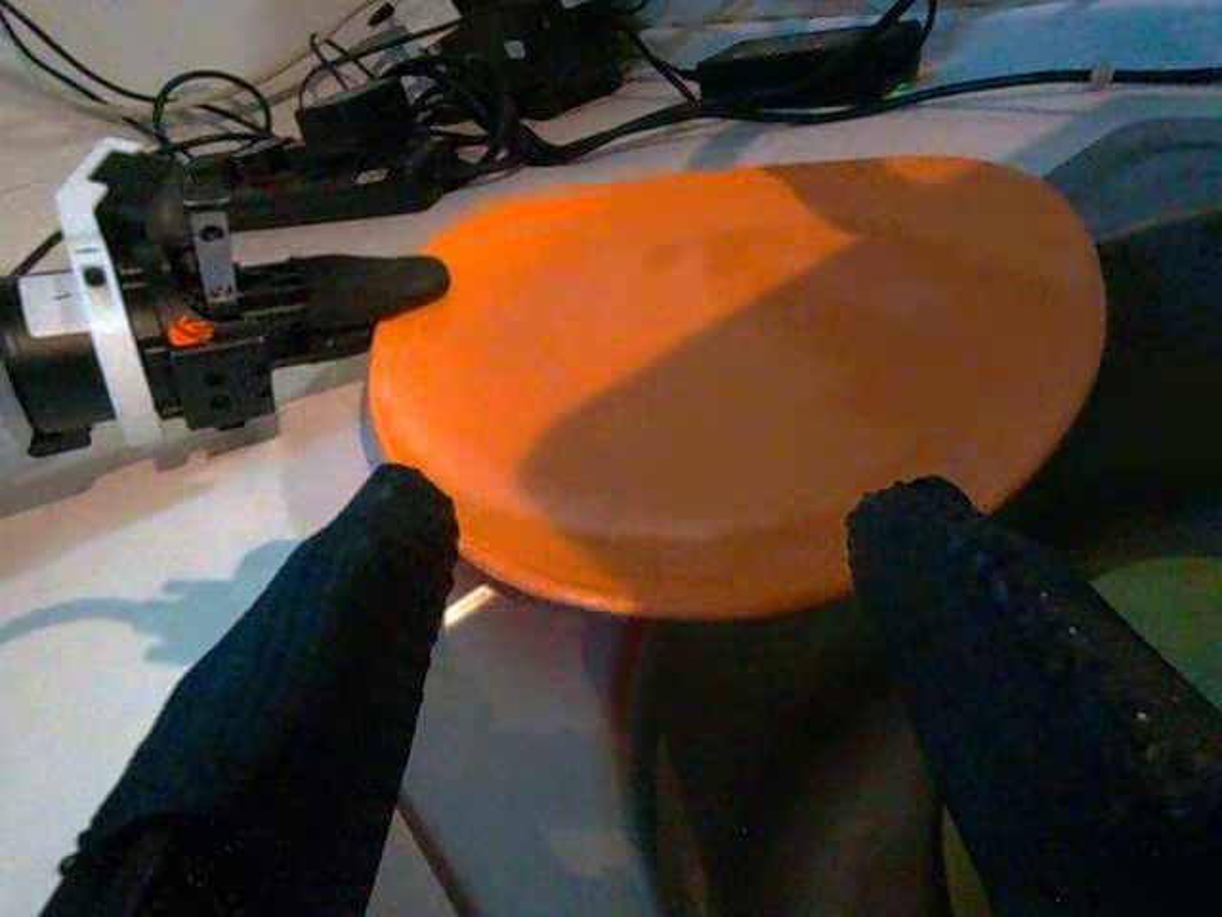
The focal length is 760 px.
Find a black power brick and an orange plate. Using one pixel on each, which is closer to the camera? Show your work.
Black power brick: at (749, 65), depth ≈ 46.8 cm
Orange plate: at (655, 390), depth ≈ 22.2 cm
Comparison: 22.2 < 46.8
Closer to the camera: orange plate
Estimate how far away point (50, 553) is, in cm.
26.2
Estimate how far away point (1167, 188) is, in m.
0.281
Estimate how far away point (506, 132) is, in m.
0.493
